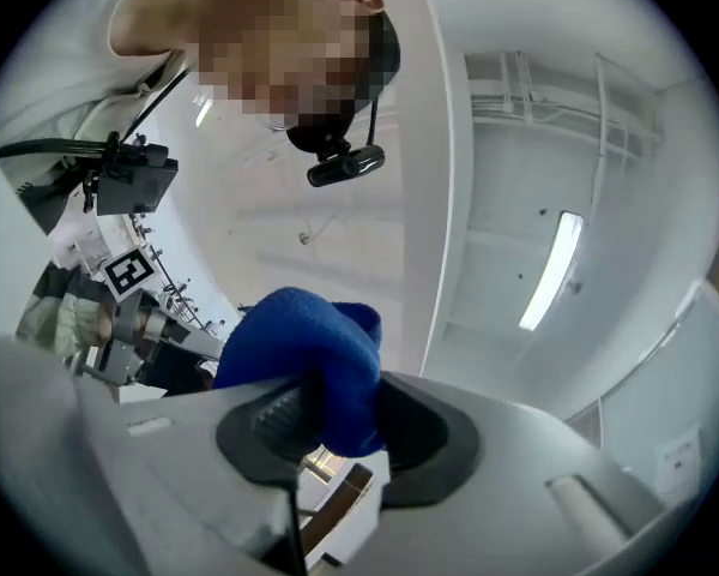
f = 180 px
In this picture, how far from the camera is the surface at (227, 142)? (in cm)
241.0
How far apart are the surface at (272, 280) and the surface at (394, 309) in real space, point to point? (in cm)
266.6
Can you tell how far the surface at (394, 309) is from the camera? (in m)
2.964
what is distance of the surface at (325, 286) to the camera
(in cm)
327.8
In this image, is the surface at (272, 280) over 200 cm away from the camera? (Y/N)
Y.
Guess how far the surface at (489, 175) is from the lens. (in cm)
155.8
